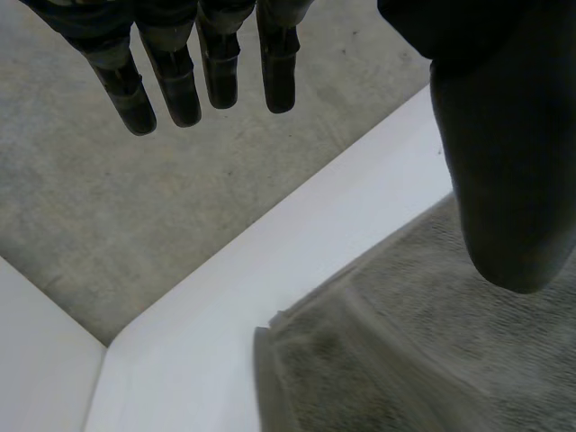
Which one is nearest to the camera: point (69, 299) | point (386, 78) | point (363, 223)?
point (363, 223)

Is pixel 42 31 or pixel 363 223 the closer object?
pixel 363 223

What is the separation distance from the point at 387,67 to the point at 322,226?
401 mm

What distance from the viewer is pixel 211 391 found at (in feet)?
1.107

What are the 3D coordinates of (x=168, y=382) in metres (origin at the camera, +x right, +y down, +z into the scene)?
(-0.134, 0.182, 0.392)

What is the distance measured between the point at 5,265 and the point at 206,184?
0.324m

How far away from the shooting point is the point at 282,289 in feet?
1.365

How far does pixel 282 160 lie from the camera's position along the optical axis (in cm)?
66.1

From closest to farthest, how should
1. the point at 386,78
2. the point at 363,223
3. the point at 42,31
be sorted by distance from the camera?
the point at 363,223
the point at 42,31
the point at 386,78

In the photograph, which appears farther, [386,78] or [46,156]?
[386,78]

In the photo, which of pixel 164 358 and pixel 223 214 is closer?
pixel 164 358

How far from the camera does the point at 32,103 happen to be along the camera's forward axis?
51.8cm

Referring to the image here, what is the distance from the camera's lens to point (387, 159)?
54.9 cm

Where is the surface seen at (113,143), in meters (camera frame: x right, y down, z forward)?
(-0.281, -0.121, 0.564)

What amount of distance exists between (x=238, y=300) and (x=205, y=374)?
10.7cm

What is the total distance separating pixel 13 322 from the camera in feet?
1.500

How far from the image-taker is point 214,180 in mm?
628

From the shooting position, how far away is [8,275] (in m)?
0.514

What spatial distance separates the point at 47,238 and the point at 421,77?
752 millimetres

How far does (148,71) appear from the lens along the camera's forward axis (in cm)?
55.8

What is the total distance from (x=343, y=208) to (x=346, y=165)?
0.509 ft

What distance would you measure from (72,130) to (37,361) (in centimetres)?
33.3

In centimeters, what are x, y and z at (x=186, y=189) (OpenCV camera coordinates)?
(-17.8, -5.2, 61.5)
